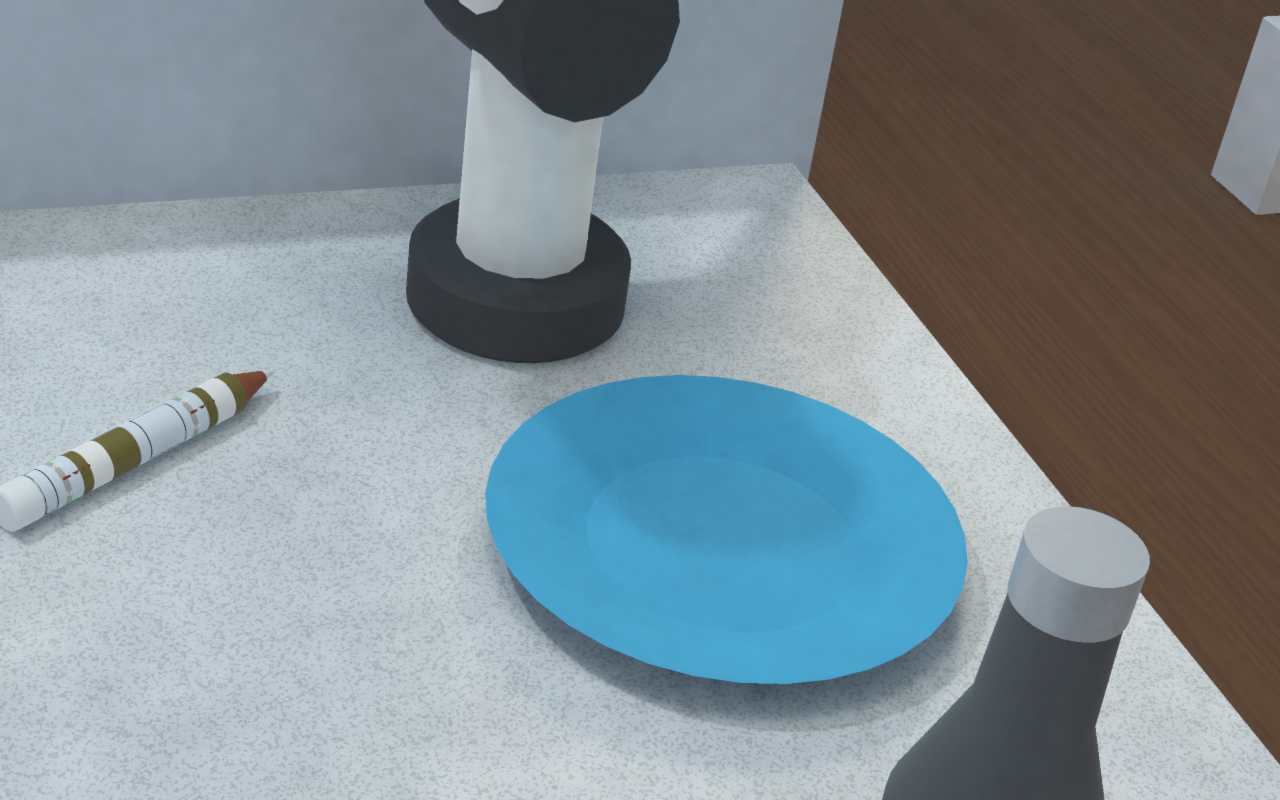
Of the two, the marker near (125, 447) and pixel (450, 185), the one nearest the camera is the marker near (125, 447).
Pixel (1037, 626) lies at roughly 46 centimetres from the camera.
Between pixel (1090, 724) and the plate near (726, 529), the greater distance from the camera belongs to the plate near (726, 529).
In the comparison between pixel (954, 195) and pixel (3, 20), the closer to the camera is pixel (3, 20).
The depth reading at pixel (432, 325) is 91 centimetres.
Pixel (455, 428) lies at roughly 86 centimetres from the camera.
